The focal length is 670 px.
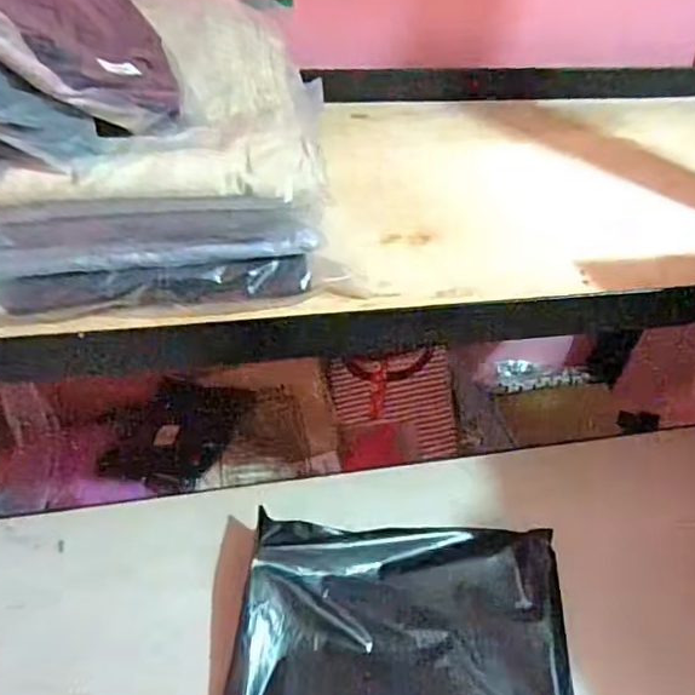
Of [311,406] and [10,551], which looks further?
[311,406]

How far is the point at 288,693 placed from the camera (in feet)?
1.696

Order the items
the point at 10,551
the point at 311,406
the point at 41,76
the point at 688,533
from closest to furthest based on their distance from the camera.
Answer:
the point at 41,76
the point at 10,551
the point at 688,533
the point at 311,406

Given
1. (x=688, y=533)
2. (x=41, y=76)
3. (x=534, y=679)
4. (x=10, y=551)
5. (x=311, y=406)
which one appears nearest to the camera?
(x=41, y=76)

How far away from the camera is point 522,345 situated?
129.4 cm

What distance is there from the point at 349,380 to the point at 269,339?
0.149m

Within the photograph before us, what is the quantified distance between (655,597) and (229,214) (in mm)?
638

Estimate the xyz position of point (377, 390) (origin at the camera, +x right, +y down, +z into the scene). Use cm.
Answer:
(5.1, 7.3, 111.3)

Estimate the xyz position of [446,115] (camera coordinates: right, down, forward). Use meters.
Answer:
(0.118, -0.271, 0.813)

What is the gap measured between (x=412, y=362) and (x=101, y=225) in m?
0.638

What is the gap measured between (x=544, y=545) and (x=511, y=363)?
0.721 metres

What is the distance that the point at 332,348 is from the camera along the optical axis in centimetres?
112.7

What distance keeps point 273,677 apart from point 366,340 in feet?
2.184

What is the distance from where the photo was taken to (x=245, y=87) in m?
0.619

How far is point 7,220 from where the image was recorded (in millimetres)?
533

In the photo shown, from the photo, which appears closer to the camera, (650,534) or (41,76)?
(41,76)

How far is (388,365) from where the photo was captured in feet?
3.656

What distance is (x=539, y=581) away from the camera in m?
0.587

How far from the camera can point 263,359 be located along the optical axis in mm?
1132

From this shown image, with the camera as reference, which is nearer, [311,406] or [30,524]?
[30,524]

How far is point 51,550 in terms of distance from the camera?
620 millimetres

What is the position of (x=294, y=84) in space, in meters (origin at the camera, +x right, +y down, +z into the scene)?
(-0.047, -0.243, 0.654)

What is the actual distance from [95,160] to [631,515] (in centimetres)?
68.2
